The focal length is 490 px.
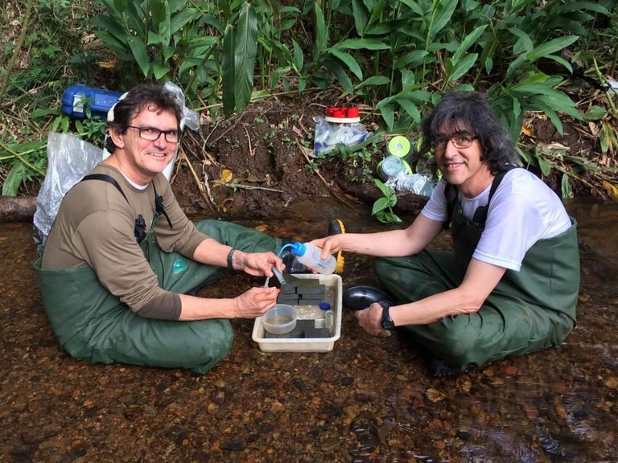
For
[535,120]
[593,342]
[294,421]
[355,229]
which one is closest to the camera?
[294,421]

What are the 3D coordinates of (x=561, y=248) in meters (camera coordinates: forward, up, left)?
(2.17, -0.08, -1.12)

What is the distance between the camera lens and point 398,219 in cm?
383

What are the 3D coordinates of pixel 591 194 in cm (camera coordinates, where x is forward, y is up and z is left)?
(434, 33, -252)

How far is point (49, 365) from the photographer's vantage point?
7.80ft

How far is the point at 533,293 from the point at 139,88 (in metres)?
2.04

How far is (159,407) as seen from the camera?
212 cm

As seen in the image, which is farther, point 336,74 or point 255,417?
point 336,74

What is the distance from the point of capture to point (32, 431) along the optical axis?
200 cm

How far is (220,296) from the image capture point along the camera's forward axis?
2982 millimetres

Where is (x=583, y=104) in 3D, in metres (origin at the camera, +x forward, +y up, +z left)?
(4.73, 1.24, -2.67)

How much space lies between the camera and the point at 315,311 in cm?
267

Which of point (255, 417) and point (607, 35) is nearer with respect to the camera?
point (255, 417)

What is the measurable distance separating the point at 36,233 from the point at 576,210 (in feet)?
14.0

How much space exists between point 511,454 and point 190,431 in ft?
4.19

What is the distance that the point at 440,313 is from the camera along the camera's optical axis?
6.89 ft

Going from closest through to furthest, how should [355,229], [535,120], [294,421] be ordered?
[294,421] → [355,229] → [535,120]

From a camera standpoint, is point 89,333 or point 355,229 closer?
point 89,333

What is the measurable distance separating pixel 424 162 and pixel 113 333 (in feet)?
9.69

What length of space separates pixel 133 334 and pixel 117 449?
0.49 m

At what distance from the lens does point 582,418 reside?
2.04 m

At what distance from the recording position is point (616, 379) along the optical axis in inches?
88.0

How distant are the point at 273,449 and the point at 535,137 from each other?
3891 millimetres
